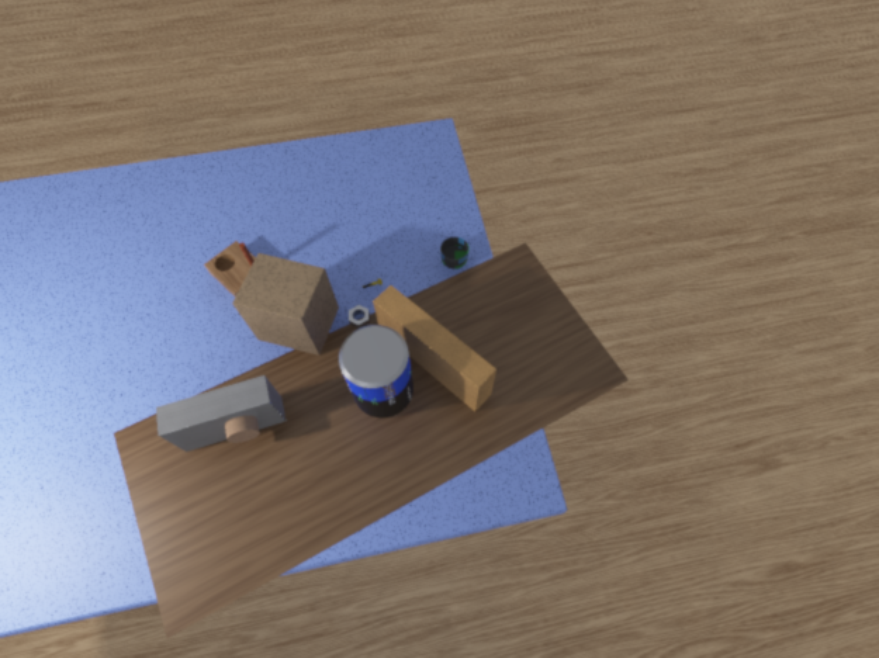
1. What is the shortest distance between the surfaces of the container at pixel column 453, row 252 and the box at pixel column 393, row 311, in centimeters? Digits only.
10.2
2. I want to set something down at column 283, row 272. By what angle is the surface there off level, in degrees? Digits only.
0
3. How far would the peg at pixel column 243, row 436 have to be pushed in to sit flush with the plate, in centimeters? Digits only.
1.7
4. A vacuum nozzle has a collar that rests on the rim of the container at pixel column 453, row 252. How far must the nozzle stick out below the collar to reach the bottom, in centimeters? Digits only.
1.8
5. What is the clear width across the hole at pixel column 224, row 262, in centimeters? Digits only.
2.7
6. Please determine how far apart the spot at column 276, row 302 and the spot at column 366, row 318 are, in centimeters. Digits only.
12.5
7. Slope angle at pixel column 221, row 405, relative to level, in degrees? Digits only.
0
